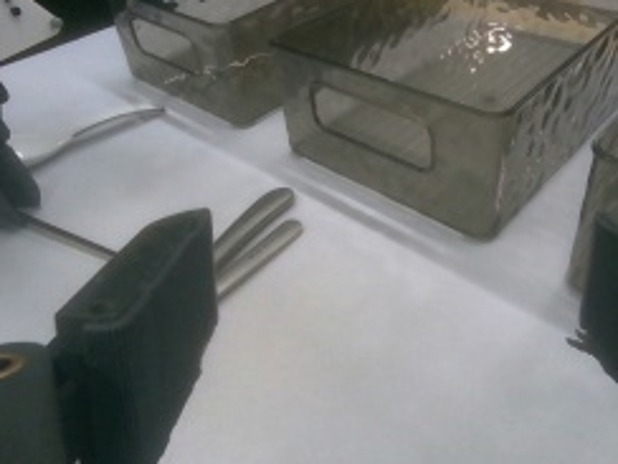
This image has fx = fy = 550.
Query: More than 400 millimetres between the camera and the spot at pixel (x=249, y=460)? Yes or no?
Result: No
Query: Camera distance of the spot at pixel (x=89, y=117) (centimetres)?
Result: Depth: 43 centimetres.
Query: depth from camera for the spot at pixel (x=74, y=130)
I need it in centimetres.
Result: 40 centimetres from the camera.
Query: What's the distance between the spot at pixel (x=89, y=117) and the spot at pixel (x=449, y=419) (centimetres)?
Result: ~35 centimetres
